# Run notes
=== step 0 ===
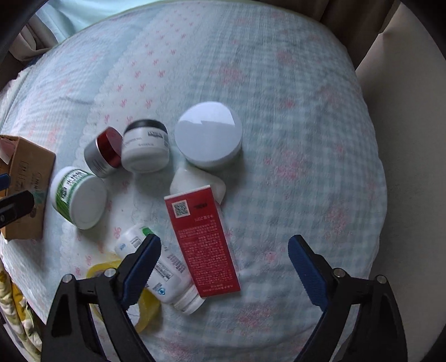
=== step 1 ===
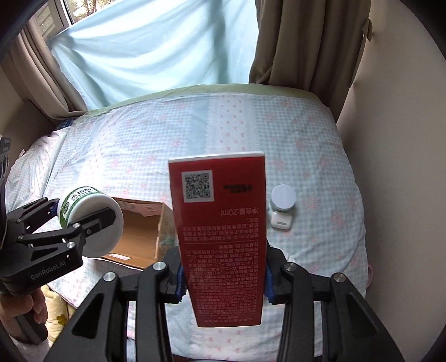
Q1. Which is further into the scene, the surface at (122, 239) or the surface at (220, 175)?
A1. The surface at (122, 239)

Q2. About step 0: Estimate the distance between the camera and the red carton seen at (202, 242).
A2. Approx. 13.7 centimetres

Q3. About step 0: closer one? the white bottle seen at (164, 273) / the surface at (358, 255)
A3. The white bottle seen at (164, 273)

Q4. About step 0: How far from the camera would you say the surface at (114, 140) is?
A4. Approx. 16.2 centimetres

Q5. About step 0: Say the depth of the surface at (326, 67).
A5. Approx. 22.0 centimetres

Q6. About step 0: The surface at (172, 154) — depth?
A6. Approx. 19.8 centimetres

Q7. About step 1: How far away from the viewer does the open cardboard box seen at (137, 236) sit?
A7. Approx. 45.5 centimetres

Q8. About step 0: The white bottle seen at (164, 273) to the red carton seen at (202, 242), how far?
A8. Approx. 5.3 centimetres

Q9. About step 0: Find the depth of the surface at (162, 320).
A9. Approx. 16.5 centimetres

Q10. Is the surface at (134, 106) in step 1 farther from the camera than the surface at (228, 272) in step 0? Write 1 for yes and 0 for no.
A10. 1

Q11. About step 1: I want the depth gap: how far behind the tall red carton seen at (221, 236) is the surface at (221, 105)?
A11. Approx. 55.1 centimetres

